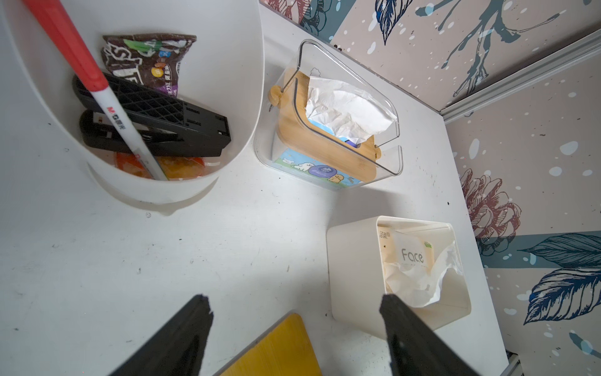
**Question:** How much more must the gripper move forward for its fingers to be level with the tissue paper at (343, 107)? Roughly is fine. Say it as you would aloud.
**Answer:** Twenty-one centimetres.

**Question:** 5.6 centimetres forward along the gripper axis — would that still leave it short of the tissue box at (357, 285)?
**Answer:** Yes.

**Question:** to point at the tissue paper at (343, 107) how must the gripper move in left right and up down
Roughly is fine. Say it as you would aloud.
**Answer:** Six centimetres to the right, five centimetres up.

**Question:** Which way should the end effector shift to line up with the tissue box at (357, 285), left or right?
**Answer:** Right.

